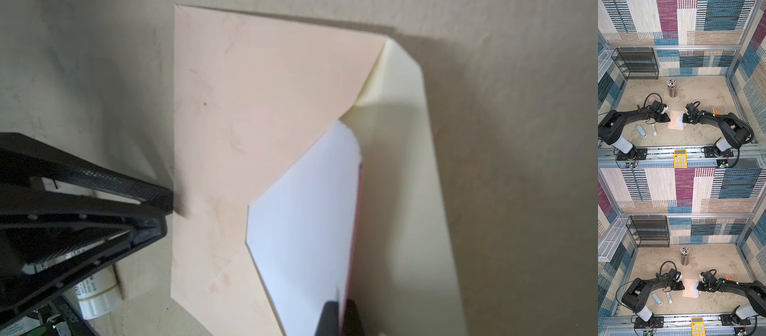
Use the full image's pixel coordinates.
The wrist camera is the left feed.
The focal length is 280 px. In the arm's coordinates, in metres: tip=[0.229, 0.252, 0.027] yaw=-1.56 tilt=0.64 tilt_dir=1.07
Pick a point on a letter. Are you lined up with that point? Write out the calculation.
Letter: at (306, 225)
Spot straight below the gripper: (354, 299)
Gap right in the image ≈ -0.017 m
Gap up in the image ≈ 0.025 m
Image right, in the arm's axes = (cos(yaw), sin(yaw)) = (cos(-1.56), sin(-1.56)) = (0.011, -1.000)
Image up, in the arm's axes = (-sin(yaw), cos(yaw)) = (1.000, 0.011)
Move = gap right × image right + gap up × image up = -0.017 × (0.011, -1.000) + 0.025 × (1.000, 0.011) = (0.025, 0.017) m
Goal = tip + move = (0.229, 0.252) + (0.025, 0.017) = (0.254, 0.269) m
Distance to move = √(0.025² + 0.017²) = 0.030 m
Lined up (within 0.02 m)? 0.030 ≥ 0.02, so no
